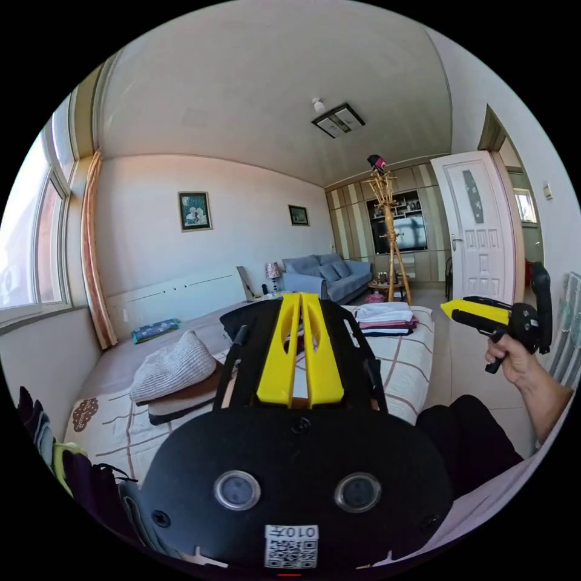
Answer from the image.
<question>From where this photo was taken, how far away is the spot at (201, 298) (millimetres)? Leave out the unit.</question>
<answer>2018</answer>
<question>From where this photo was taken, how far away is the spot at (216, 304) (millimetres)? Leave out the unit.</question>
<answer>2148</answer>
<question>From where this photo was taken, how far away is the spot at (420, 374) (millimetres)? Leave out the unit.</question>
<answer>415</answer>
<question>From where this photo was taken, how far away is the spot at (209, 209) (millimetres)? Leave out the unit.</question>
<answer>2003</answer>
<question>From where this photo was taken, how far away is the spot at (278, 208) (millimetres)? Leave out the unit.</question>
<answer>2823</answer>
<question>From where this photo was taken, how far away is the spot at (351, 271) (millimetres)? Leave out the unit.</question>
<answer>3506</answer>
